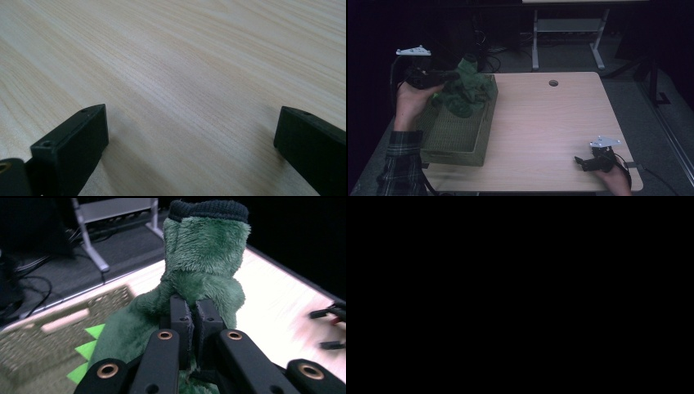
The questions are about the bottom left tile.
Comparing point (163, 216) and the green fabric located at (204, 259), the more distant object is point (163, 216).
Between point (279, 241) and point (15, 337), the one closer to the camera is point (15, 337).
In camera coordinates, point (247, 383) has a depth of 5 centimeters.
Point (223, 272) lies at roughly 11 centimeters from the camera.
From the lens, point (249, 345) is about 7 centimeters away.
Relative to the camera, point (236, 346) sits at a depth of 6 centimeters.
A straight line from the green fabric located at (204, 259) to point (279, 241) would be 122 centimeters long.
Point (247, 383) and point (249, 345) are 2 centimeters apart.
